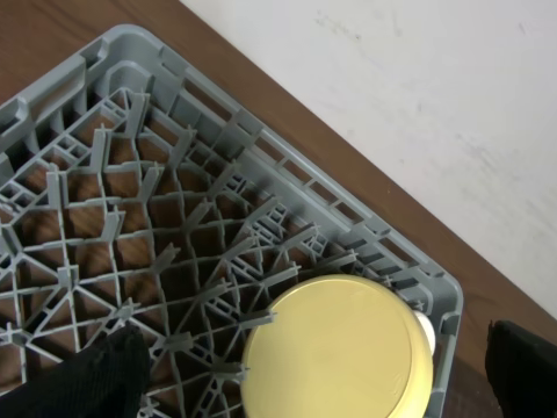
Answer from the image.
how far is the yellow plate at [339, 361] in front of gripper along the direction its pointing 6.7 in
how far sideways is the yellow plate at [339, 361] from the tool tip 0.9 in to the right
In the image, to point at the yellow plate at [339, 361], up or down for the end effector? down
